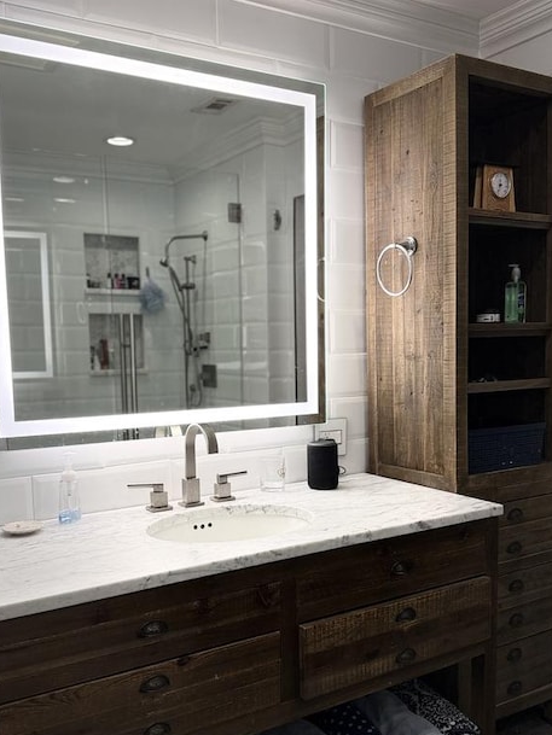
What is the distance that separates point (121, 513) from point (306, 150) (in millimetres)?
1300

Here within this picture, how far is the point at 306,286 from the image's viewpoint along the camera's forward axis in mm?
2456

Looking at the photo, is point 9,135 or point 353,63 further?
point 353,63

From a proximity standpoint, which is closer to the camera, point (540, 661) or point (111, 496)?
point (111, 496)

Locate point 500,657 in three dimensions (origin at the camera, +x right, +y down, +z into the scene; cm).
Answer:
(75, 96, 238)

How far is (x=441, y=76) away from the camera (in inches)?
89.4

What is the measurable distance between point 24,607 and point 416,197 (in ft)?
5.52

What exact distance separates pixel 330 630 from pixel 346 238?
1.33 metres

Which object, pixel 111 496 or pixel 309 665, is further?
pixel 111 496

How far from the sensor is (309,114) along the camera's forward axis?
8.03ft

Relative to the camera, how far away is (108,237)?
2.07m

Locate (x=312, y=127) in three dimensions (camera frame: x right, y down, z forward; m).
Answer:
(0.12, -0.78, 2.45)

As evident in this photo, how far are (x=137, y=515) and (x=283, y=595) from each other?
20.6 inches

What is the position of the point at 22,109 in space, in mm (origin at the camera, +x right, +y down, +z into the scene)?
(-661, -670, 1963)

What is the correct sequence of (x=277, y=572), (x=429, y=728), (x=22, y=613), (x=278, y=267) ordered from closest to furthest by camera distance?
(x=22, y=613) → (x=277, y=572) → (x=429, y=728) → (x=278, y=267)

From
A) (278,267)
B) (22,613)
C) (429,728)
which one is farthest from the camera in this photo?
(278,267)

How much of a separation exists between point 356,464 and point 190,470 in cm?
71

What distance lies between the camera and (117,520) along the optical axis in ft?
6.46

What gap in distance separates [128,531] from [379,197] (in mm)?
1389

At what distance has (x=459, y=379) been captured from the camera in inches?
88.8

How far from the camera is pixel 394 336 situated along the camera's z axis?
97.0 inches

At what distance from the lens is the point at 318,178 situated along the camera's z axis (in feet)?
8.07

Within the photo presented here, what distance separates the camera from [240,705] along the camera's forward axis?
1644 mm
